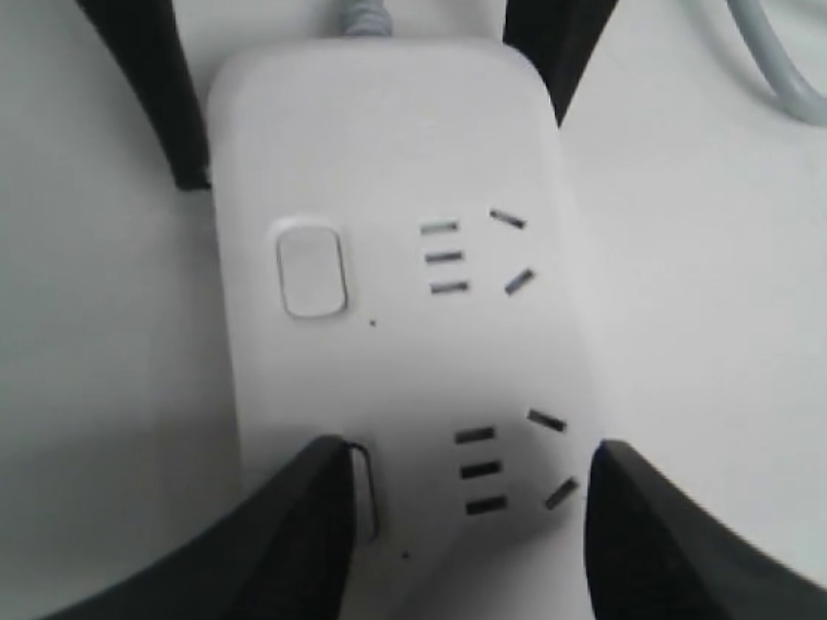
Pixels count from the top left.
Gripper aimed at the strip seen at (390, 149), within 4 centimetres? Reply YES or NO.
NO

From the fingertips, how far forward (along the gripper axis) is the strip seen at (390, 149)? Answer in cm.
4.3 centimetres

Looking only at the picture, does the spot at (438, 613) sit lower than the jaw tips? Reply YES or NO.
YES

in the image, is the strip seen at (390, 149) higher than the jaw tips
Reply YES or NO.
YES

